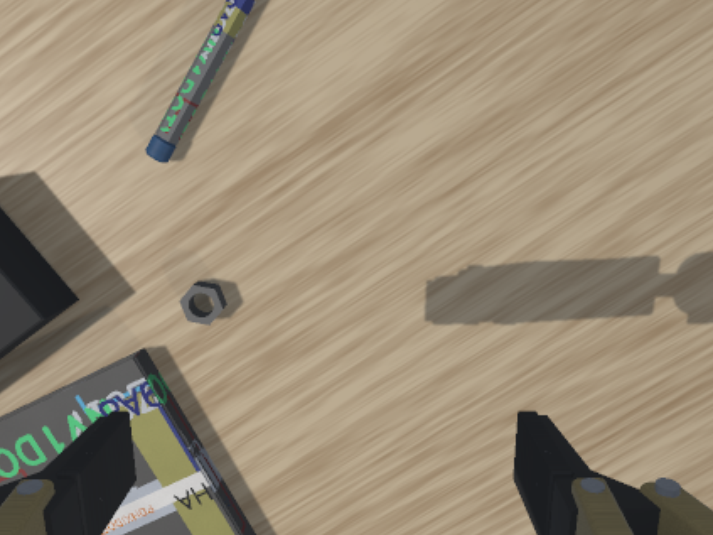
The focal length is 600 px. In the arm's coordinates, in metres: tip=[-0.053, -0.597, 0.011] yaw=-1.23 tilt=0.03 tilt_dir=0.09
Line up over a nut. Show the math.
Nut: at (199, 314)
Where the gripper would land: (338, 323)
Gap right in the picture ≈ -0.059 m
Gap up in the picture ≈ 0.006 m
Picture right, in the arm's axes = (cos(yaw), sin(yaw)) = (cos(-1.23), sin(-1.23)) = (0.334, -0.942)
Picture up, in the arm's axes = (-sin(yaw), cos(yaw)) = (0.942, 0.334)
Move = gap right × picture right + gap up × picture up = -0.059 × (0.334, -0.942) + 0.006 × (0.942, 0.334) = (-0.014, 0.058) m
New position = tip + move = (-0.053, -0.597) + (-0.014, 0.058) = (-0.067, -0.539) m
Length of the move = √((-0.014)² + 0.058²) = 0.060 m
Lined up before the move (within 0.02 m)? 0.060 ≥ 0.02, so no
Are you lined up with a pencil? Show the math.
Pencil: at (206, 64)
Where the gripper would land: (338, 323)
Gap right in the picture ≈ -0.049 m
Gap up in the picture ≈ 0.107 m
Picture right, in the arm's axes = (cos(yaw), sin(yaw)) = (cos(-1.23), sin(-1.23)) = (0.334, -0.942)
Picture up, in the arm's axes = (-sin(yaw), cos(yaw)) = (0.942, 0.334)
Move = gap right × picture right + gap up × picture up = -0.049 × (0.334, -0.942) + 0.107 × (0.942, 0.334) = (0.084, 0.082) m
New position = tip + move = (-0.053, -0.597) + (0.084, 0.082) = (0.031, -0.515) m
Length of the move = √(0.084² + 0.082²) = 0.117 m
Lined up (within 0.02 m)? 0.117 ≥ 0.02, so no
